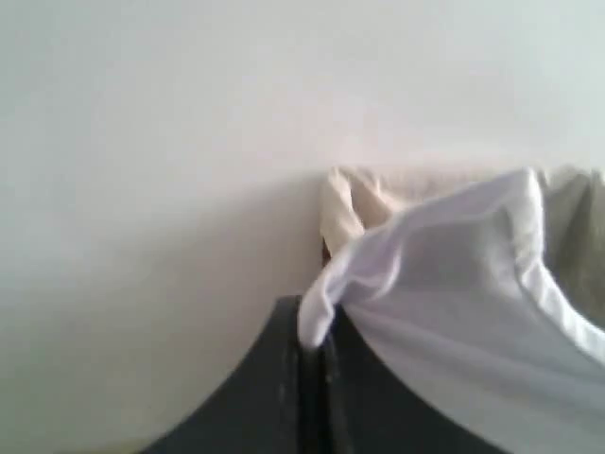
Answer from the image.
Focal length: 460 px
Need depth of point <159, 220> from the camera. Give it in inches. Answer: 18
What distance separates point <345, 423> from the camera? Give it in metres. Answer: 0.06
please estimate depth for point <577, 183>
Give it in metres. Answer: 0.51
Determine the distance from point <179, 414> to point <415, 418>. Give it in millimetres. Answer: 610
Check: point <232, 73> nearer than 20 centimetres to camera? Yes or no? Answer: no
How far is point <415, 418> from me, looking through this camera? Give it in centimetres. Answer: 7
